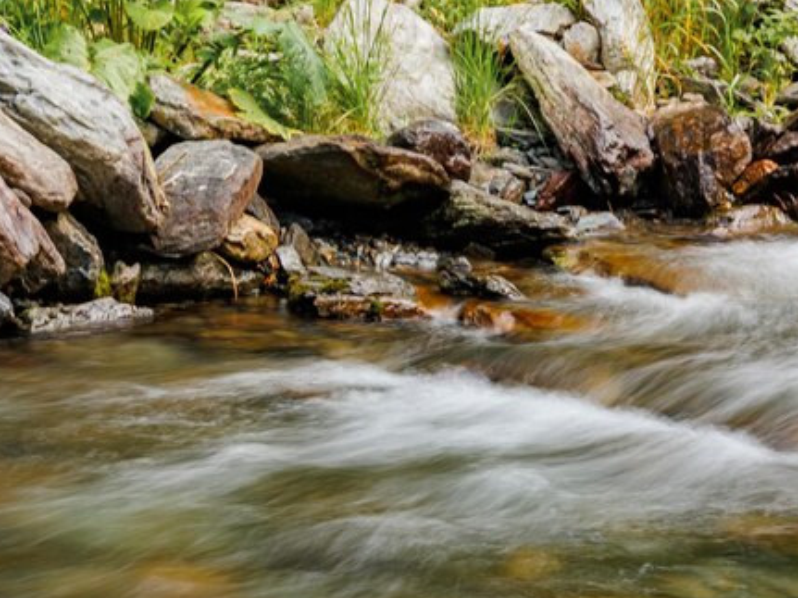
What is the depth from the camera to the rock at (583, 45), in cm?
782.0
